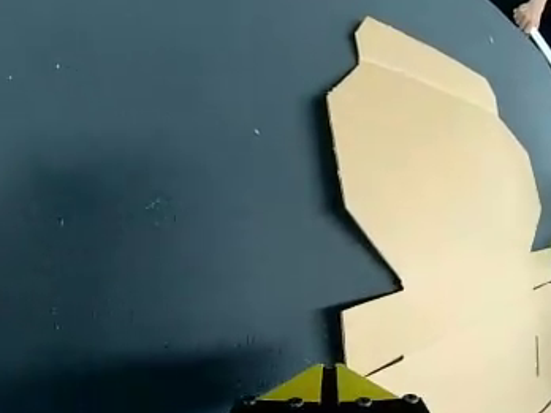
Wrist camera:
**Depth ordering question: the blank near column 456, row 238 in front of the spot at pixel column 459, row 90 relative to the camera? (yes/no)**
yes

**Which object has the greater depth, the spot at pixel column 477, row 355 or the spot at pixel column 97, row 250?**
the spot at pixel column 477, row 355

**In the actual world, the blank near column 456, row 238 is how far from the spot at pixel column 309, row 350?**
13 cm

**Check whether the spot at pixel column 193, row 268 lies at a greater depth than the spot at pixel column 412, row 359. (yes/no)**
no

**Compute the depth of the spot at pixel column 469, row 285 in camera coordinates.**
19 cm

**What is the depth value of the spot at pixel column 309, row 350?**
13 cm

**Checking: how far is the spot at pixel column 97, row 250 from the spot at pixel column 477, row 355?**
23 cm

